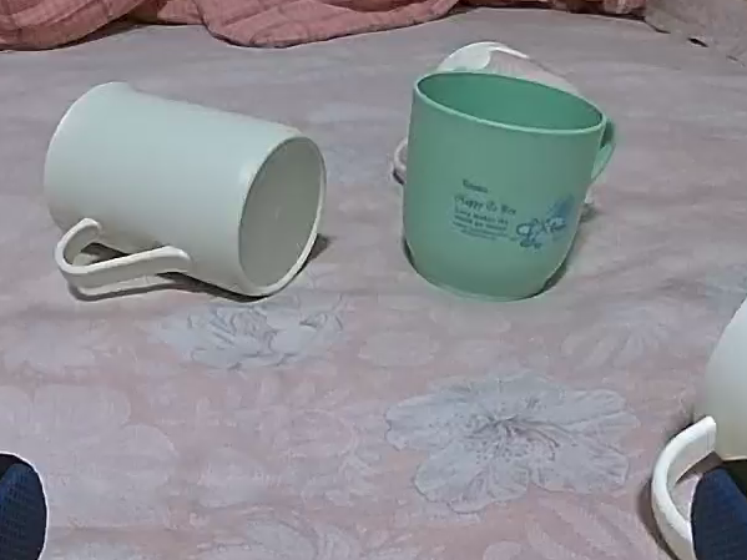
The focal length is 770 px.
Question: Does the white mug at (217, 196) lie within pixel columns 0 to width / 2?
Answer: yes

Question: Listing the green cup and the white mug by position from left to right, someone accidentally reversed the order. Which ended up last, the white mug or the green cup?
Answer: the white mug

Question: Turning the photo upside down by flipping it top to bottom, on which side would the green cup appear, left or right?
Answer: right

